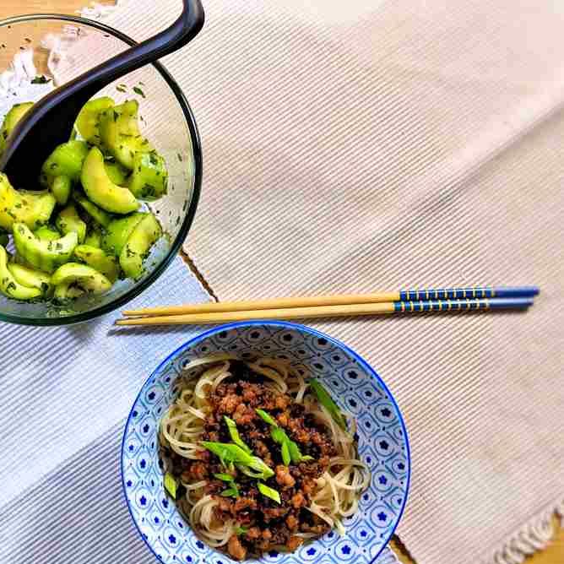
Q1. Along whichever side is longest, how long is the sliced green onion at (x=240, y=459)? Measure in inches. Tell me briefly.
A1. Roughly 1.6 in.

Q2. Would you mind estimating how wide the sliced green onion at (x=240, y=459) is? Measure in inches. Tell me briefly.
A2. 0.3 in or so.

Q3. How long is the chopstick at (x=332, y=311), as best you can tell? Measure in inches. Tell me briefly.
A3. 9.1 in.

Q4. How far is the cucumber slice at (x=12, y=203) to the sliced green onion at (x=240, y=459)? Measure in inches. Tell me briefly.
A4. Around 6.8 in, point to point.

